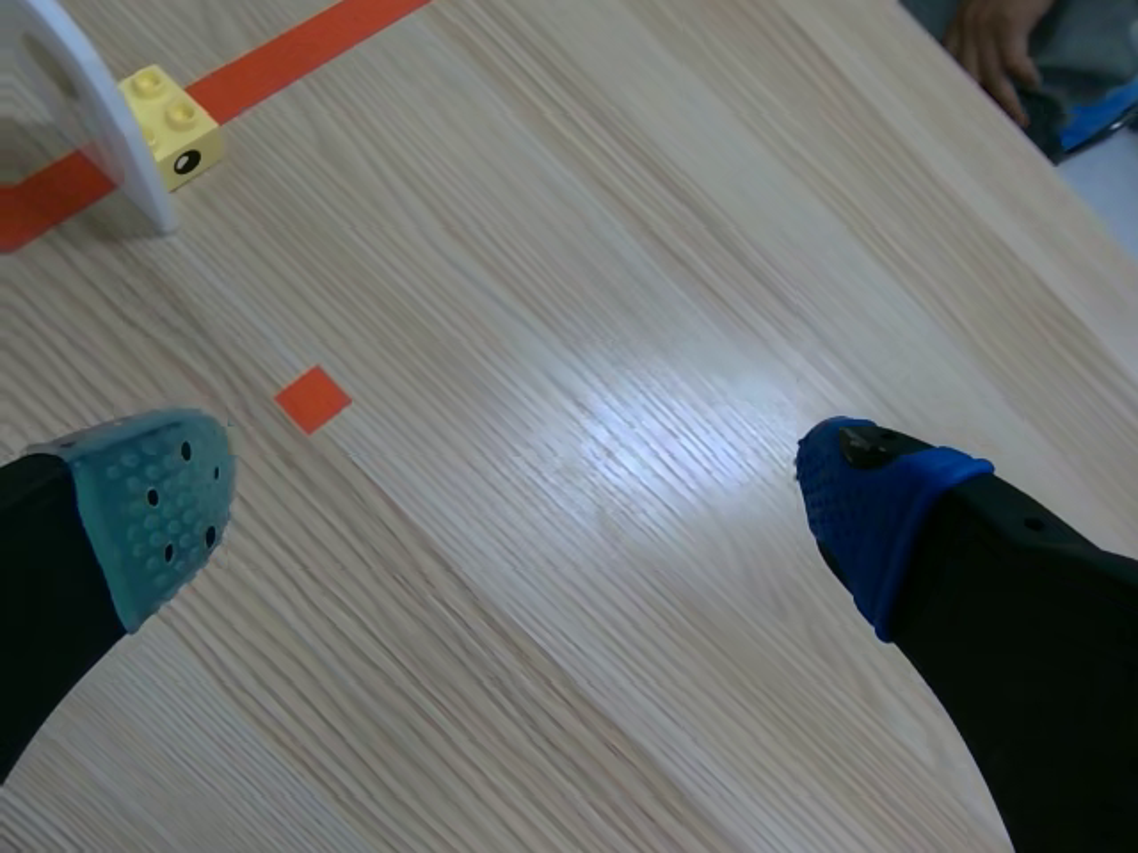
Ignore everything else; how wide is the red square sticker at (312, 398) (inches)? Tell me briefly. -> Roughly 0.8 inches.
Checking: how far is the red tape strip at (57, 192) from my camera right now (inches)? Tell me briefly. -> 9.7 inches.
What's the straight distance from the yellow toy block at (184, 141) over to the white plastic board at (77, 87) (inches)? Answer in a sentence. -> It's about 1.8 inches.
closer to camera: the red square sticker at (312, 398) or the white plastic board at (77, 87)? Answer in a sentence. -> It's the white plastic board.
